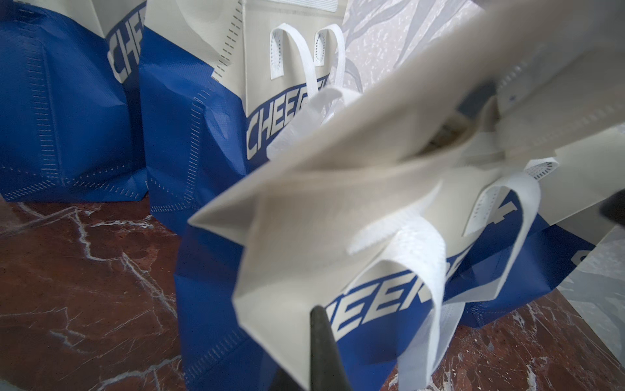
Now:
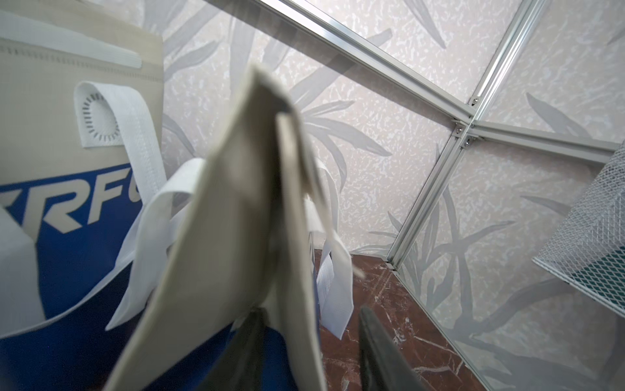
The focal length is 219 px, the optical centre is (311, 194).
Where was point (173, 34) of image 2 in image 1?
out of view
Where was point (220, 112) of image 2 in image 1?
[391, 60]
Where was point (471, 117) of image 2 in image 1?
out of view
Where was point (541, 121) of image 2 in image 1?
out of view
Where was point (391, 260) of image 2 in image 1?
hidden
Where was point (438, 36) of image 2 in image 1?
out of view
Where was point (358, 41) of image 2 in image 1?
out of view
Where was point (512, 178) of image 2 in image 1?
out of view
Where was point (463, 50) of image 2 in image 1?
out of view
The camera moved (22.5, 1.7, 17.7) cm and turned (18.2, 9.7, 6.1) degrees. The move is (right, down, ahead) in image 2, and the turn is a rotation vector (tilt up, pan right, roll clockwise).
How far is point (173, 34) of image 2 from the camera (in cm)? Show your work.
Match in image 1: out of view, so can't triangulate
Estimated depth ≈ 32.8 cm
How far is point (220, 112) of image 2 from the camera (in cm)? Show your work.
Match in image 1: (391, 60)
Lens distortion: small, but non-square pixels can throw off triangulation
Estimated depth ≈ 38.7 cm
